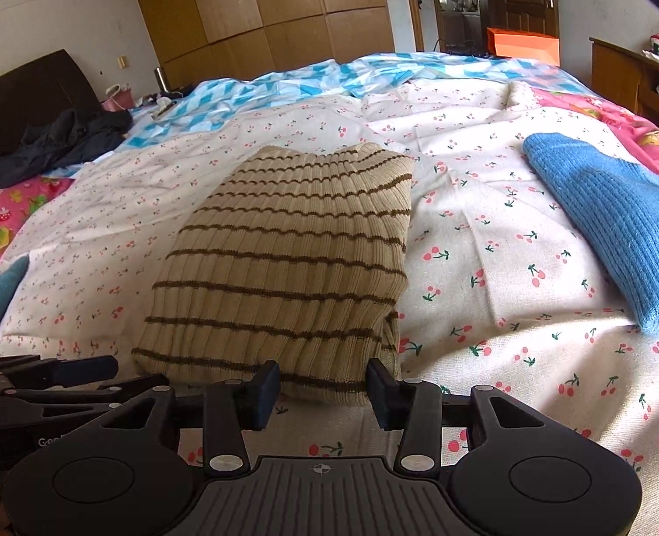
Give me the range from the camera to the dark jacket. No need to be exact. Answer: ~74 cm
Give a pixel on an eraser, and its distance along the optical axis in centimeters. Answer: I don't see any eraser in this image.
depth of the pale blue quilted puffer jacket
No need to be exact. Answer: I can't spot any pale blue quilted puffer jacket.
How far off is the point at [80, 89] from whoever took this picture? No need to be exact. Answer: ~107 cm
